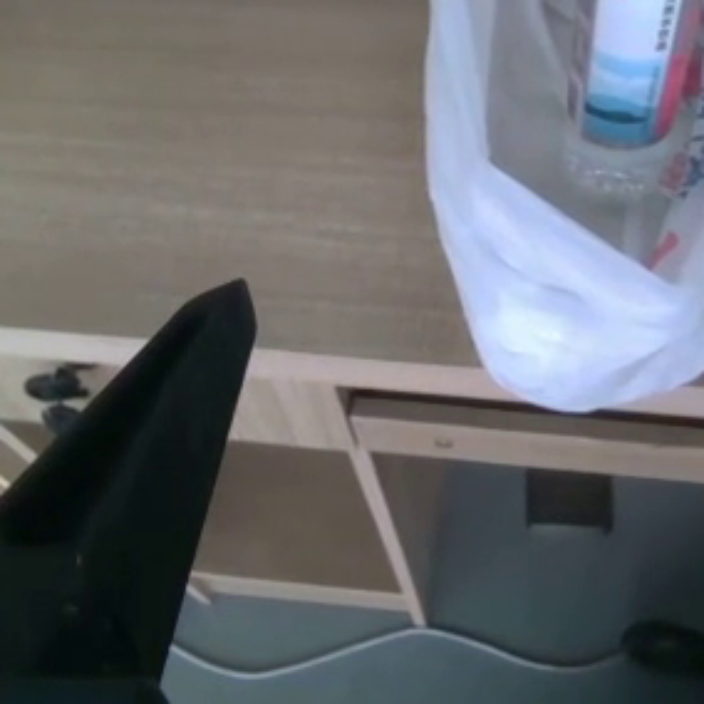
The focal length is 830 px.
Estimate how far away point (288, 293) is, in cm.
40.5
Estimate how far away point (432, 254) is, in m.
0.419
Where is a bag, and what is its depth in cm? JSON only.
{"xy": [601, 325], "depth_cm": 30.1}
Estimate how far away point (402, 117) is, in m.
0.473
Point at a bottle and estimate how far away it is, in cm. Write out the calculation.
Position in the image: (613, 83)
Edge pixels: (576, 29), (696, 42)
Size in pixels = sqrt((696 - 576)^2 + (42 - 29)^2) = 121 px
True size ≈ 5.2 cm
Depth = focal length * true size / size in pixels = 830 * 5.2 / 121 = 35.7 cm
